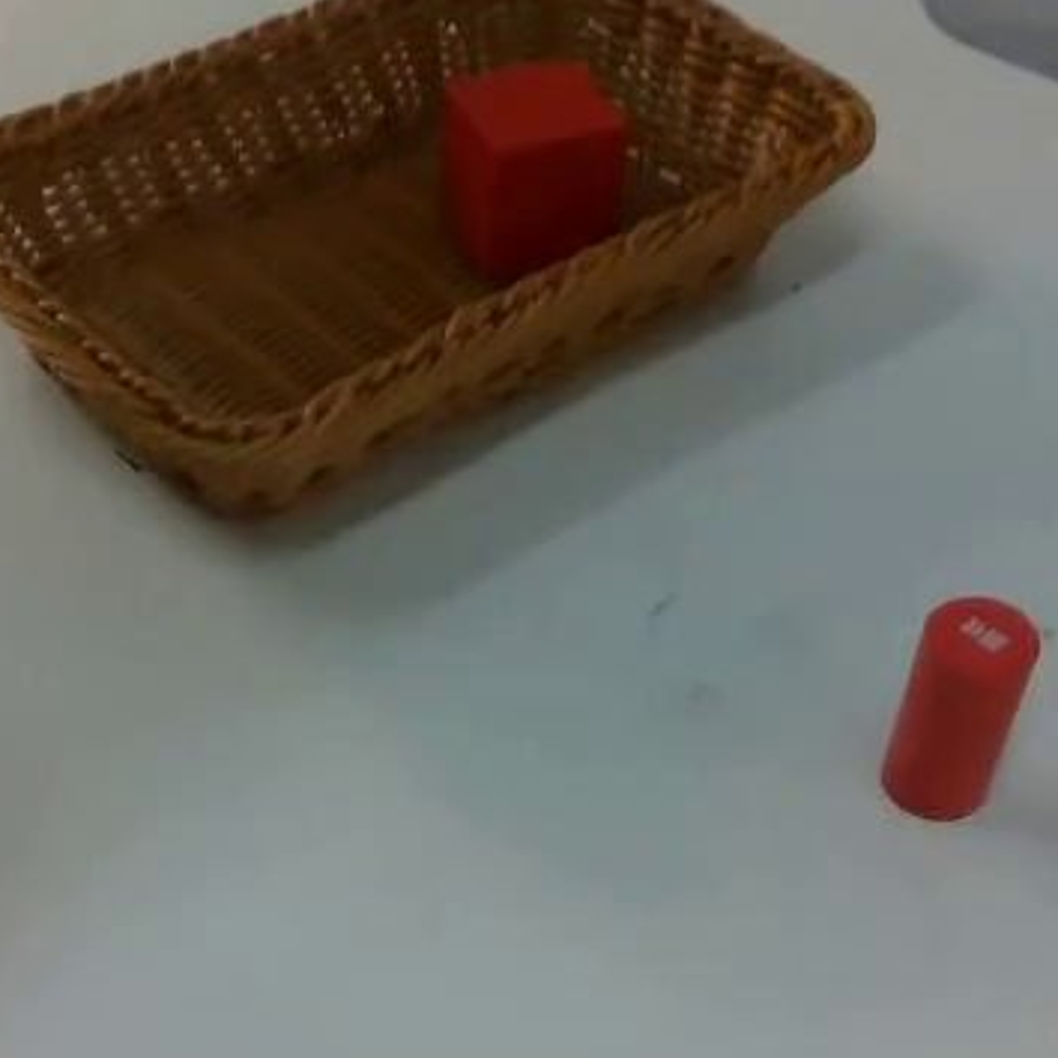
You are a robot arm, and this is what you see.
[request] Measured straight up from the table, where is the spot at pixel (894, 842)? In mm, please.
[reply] 0
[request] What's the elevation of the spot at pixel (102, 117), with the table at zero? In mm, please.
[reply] 63
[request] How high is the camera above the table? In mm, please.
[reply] 387
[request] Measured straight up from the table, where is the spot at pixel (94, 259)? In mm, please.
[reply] 21
